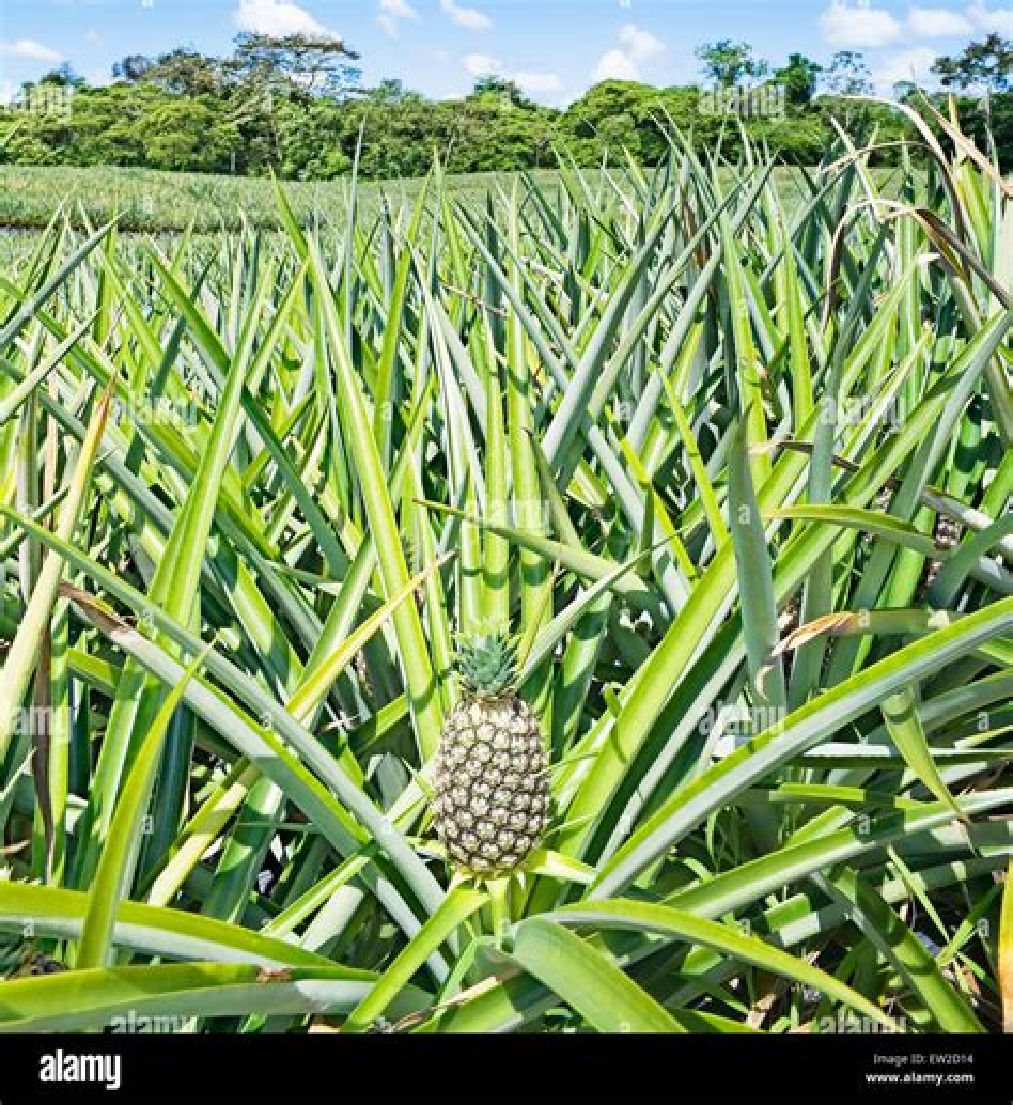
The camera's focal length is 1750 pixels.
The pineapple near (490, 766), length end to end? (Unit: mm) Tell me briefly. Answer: Judging from the image, the pineapple near (490, 766) is about 260 millimeters long.
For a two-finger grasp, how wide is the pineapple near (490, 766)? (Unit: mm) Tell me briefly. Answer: The breadth of the pineapple near (490, 766) is about 119 millimeters.
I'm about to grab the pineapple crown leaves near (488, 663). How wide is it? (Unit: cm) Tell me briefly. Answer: The pineapple crown leaves near (488, 663) has a width of 7.2 centimeters.
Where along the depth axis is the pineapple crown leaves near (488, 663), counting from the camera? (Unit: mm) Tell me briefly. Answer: The pineapple crown leaves near (488, 663) is at a depth of 1883 millimeters.
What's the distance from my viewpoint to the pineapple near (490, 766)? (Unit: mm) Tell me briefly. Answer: In this image, the depth of the pineapple near (490, 766) is roughly 1869 millimeters.
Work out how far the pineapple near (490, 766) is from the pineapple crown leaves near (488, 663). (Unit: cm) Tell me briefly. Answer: From the pineapple near (490, 766) to the pineapple crown leaves near (488, 663) it is 10.9 centimeters.
